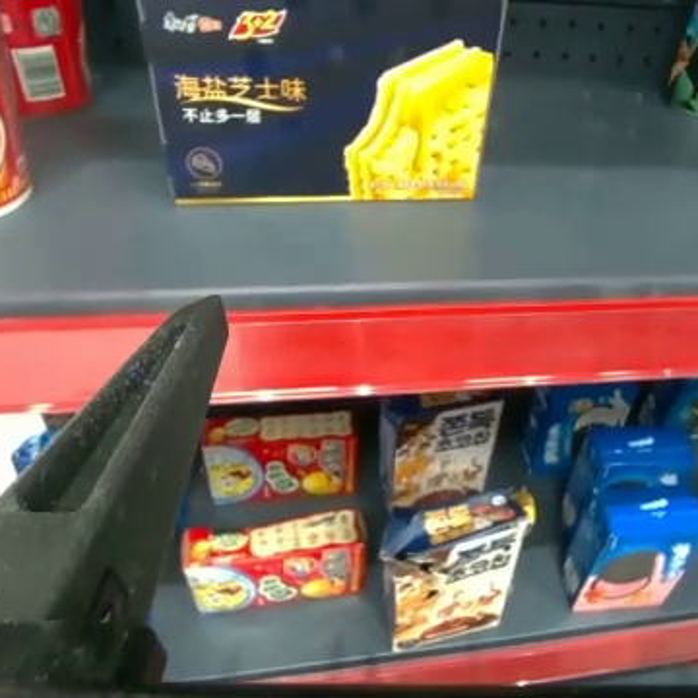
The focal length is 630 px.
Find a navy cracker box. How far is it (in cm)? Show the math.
Pixel: (326, 94)
Edges: (158, 101), (489, 101)
Span in pixels = 489 - 158 = 331 px
True span ~ 15.4 cm
Depth = focal length * true span / span in pixels = 630 * 15.4 / 331 = 29.3 cm
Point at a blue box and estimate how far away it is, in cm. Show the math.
Pixel: (644, 530)
Edges: (569, 551), (695, 551)
Span in pixels = 695 - 569 = 126 px
True span ~ 11.2 cm
Depth = focal length * true span / span in pixels = 630 * 11.2 / 126 = 56.0 cm
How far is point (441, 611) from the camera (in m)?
0.530
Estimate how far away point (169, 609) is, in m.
0.569
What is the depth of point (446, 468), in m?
0.628
